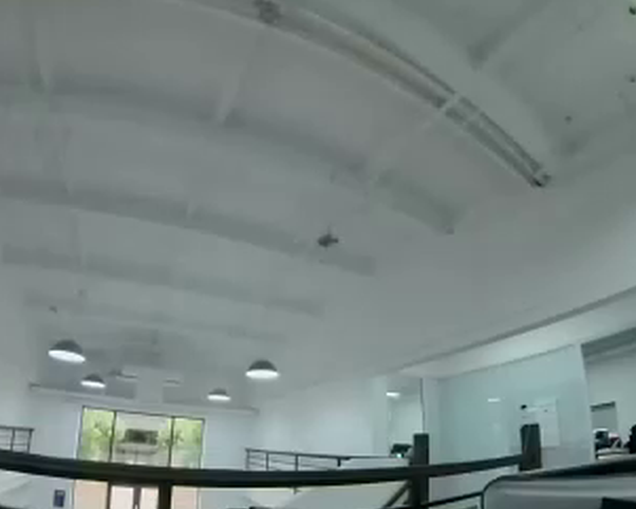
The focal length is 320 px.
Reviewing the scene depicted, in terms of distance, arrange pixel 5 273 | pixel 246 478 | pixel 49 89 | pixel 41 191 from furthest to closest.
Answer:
pixel 5 273 → pixel 41 191 → pixel 49 89 → pixel 246 478

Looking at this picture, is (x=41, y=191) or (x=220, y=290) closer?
(x=41, y=191)

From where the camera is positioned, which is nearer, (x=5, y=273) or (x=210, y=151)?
(x=210, y=151)

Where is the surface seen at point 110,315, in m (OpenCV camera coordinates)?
(-3.711, 0.958, 4.904)

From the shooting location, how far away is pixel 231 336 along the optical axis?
19.812 ft

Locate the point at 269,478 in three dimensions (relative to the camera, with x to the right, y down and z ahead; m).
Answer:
(-0.177, 0.946, 1.121)

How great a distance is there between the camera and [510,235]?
11.457 ft

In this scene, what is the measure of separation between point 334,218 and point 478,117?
198.6 centimetres

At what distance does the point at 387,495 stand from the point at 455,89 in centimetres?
382.4

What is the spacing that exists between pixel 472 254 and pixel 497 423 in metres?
2.740

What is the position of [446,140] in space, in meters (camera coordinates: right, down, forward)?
(1.186, -1.071, 2.995)

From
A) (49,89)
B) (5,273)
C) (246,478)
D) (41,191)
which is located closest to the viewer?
(246,478)

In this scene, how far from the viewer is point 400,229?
4257 mm

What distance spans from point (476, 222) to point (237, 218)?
9.461ft

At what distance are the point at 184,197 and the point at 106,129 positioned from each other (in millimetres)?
1178

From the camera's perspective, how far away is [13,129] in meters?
2.316

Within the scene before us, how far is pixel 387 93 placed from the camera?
265.7 cm

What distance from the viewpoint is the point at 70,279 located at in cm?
422.1

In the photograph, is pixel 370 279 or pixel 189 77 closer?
pixel 189 77

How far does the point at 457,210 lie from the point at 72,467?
4157mm

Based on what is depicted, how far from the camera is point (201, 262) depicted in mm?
4579

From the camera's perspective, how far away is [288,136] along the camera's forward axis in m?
3.014

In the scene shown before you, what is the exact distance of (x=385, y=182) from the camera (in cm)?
348.3
